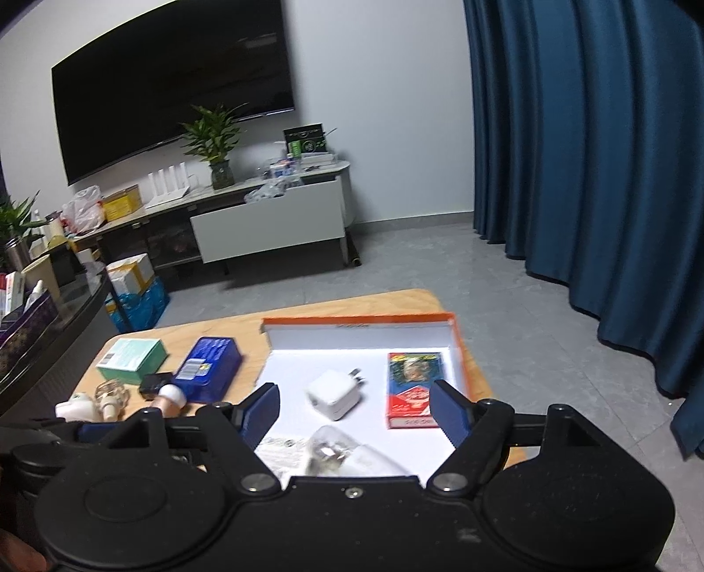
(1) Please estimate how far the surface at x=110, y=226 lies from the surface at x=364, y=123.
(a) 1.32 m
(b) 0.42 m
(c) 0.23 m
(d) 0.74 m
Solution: a
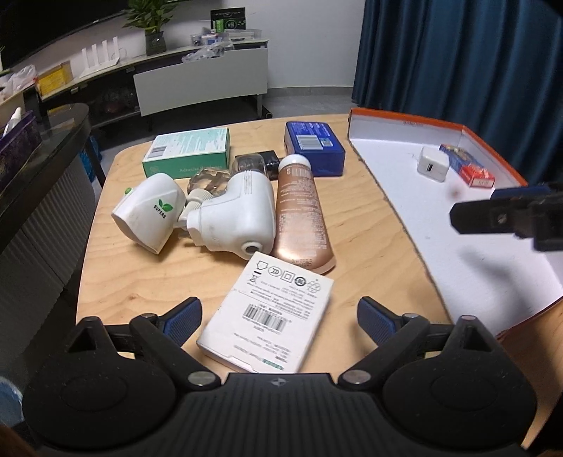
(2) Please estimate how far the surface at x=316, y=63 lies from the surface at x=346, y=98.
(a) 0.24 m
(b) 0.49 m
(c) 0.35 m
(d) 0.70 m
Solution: c
